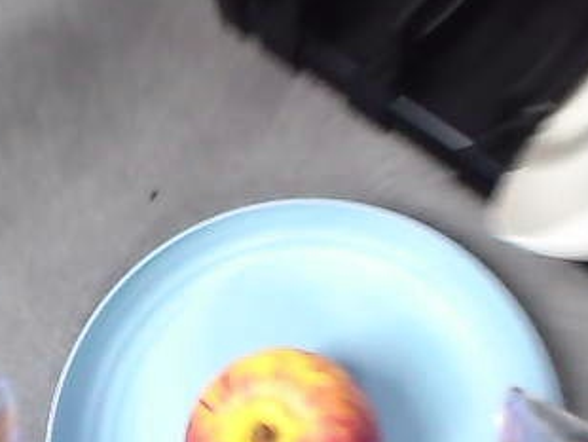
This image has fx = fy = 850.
Prompt: depth from camera for point (38, 306)
Report lengths in centimeters. Return JSON.
Response: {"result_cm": 38.4}

Prompt: depth from camera for point (308, 27)
Report lengths in centimeters. Return JSON.
Response: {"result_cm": 38.9}

Prompt: depth from camera for point (312, 167)
Report lengths in centimeters. Return JSON.
Response: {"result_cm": 39.3}

Prompt: depth from camera for point (192, 122)
Report lengths in centimeters. Return JSON.
Response: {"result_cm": 41.0}

Prompt: depth from camera for point (84, 283)
Report lengths in centimeters. Return JSON.
Response: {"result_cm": 38.6}

